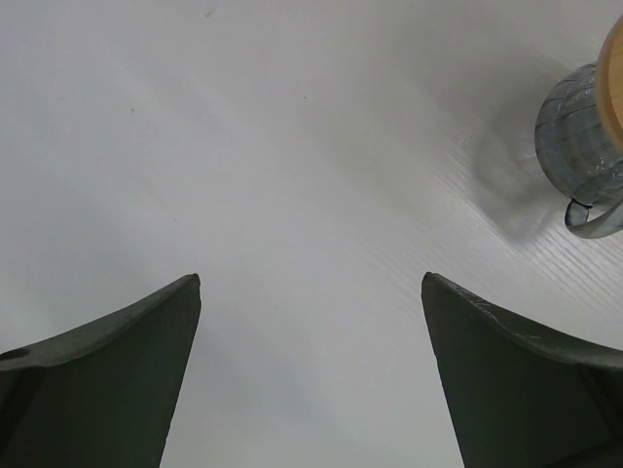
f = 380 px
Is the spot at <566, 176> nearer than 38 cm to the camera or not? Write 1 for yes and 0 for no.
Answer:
1
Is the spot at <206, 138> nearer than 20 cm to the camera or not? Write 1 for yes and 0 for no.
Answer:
0
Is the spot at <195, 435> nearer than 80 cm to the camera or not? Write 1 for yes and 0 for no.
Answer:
1
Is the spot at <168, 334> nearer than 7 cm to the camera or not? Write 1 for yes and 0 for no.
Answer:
0
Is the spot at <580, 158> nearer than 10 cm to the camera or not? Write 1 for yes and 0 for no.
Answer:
0
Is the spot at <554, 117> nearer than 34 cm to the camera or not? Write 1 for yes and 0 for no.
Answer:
1
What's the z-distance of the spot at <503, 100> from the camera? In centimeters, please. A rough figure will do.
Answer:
about 29 cm
